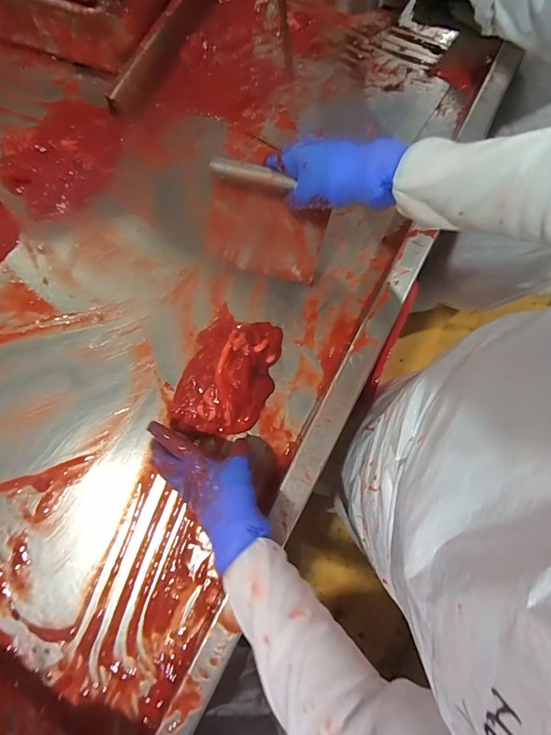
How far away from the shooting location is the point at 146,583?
1.620 feet

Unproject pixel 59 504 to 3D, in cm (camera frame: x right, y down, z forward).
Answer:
(-28.8, 18.3, 51.9)

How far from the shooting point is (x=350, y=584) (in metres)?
1.222

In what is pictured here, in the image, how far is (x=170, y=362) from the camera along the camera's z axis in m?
0.557

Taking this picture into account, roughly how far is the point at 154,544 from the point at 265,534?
0.189 metres

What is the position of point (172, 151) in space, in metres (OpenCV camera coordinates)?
(-0.166, -0.349, 0.646)

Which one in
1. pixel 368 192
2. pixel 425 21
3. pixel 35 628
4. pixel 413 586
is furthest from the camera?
pixel 425 21

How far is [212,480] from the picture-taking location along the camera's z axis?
0.431 metres

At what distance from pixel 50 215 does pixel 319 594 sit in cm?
123.3

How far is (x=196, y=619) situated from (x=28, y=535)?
0.246 m

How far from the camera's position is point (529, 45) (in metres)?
0.522

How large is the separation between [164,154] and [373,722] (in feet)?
2.416

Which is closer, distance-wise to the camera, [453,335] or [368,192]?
[368,192]

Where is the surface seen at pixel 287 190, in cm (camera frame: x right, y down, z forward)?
(1.4, -20.3, 45.9)

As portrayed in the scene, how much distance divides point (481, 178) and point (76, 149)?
0.589 meters

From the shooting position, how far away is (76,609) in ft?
1.614

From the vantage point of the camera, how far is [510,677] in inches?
4.83

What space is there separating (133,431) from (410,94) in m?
0.695

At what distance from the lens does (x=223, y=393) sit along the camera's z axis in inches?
20.40

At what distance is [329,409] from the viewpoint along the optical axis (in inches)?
19.96

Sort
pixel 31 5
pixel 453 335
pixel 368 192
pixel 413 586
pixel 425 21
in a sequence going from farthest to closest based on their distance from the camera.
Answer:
pixel 453 335 → pixel 425 21 → pixel 31 5 → pixel 368 192 → pixel 413 586

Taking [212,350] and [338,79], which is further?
[338,79]

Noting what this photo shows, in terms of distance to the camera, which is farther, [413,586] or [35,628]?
[35,628]
